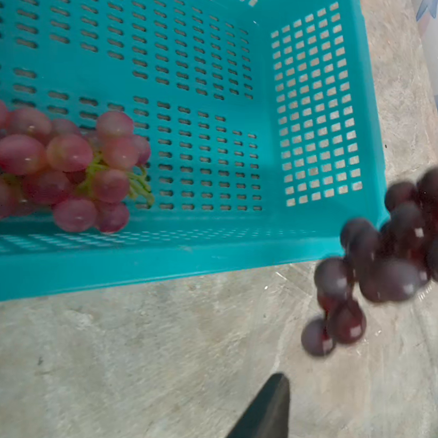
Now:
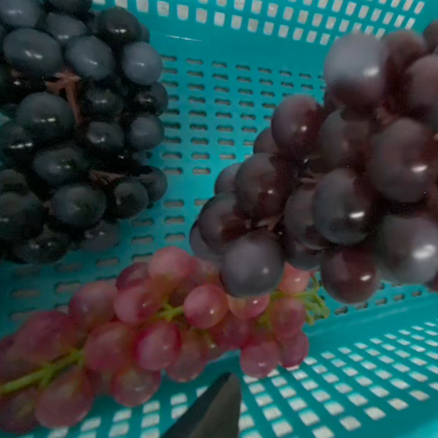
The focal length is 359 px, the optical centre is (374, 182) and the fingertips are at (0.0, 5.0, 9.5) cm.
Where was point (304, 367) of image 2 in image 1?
[121, 230]
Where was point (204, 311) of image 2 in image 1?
[18, 157]
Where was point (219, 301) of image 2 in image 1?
[36, 152]
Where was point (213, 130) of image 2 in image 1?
[46, 9]
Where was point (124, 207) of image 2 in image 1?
out of view
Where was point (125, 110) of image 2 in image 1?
out of view
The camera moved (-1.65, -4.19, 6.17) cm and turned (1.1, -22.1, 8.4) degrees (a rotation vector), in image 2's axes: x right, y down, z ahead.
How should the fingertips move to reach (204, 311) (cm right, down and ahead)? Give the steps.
Match in image 1: (18, 157)
Lens distortion: small, but non-square pixels can throw off triangulation
Depth: about 15.8 cm
Right of the camera: about -7.5 cm
Down from the camera: about 5.3 cm
From the fingertips = (right, down, depth) - fingertips = (-7.5, 5.3, 15.8) - (0.0, 5.0, 9.5) = (-7.5, 0.3, 6.3) cm
Would closing now pinch that exact spot? no
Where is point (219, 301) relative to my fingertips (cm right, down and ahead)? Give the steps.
Match in image 1: (36, 152)
Lens distortion: small, but non-square pixels can throw off triangulation
Depth: about 16.2 cm
Right of the camera: about -7.0 cm
Down from the camera: about 5.0 cm
From the fingertips = (right, down, depth) - fingertips = (-7.0, 5.0, 16.2) - (0.0, 5.0, 9.5) = (-7.0, 0.0, 6.7) cm
Would closing now pinch that exact spot? no
